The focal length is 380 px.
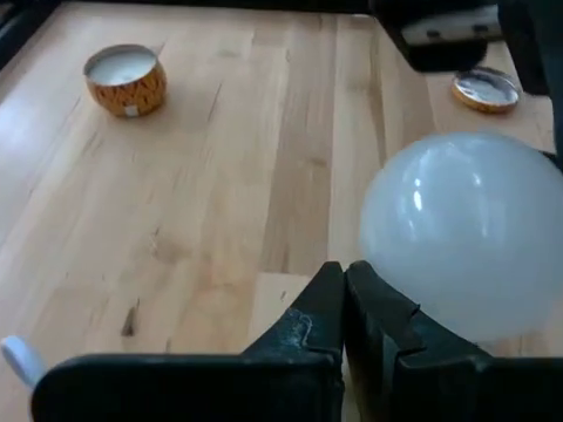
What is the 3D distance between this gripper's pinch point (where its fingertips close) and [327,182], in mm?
181

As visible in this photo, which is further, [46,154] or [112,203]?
[46,154]

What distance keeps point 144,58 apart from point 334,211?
207 millimetres

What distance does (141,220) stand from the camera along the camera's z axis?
271 millimetres

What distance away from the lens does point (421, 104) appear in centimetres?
33.0

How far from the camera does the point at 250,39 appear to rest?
0.40 metres

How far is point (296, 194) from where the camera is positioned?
10.97 inches

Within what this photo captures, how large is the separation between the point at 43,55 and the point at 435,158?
16.66 inches

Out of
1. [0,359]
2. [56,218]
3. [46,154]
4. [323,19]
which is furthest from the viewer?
[323,19]

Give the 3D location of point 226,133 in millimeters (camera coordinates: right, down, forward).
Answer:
(-44, -64, 319)

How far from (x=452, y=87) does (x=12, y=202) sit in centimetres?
37.0

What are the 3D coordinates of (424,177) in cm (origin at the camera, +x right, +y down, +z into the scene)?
(3.9, -0.9, 10.2)

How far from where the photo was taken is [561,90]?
10.5 cm

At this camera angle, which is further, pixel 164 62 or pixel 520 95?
pixel 164 62

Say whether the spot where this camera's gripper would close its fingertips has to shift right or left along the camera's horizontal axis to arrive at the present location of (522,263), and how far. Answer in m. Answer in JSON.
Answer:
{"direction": "right", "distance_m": 0.042}

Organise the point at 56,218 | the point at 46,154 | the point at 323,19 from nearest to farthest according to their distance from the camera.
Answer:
1. the point at 56,218
2. the point at 46,154
3. the point at 323,19

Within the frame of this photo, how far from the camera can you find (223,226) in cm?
26.5

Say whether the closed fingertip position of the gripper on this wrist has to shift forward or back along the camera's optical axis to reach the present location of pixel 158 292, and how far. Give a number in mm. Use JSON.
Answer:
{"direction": "forward", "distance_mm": 130}

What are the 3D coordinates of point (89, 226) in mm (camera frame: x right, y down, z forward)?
(-131, 11, 270)

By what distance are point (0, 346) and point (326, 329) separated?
23.6cm

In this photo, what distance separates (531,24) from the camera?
117mm

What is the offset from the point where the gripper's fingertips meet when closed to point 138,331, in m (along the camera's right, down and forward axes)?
(-0.101, 0.050, 0.117)

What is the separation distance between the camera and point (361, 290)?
83 mm

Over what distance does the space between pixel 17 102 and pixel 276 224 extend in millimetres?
266

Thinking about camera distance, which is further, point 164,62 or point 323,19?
point 323,19

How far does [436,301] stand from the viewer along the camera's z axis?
96 millimetres

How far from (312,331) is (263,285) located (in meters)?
0.18
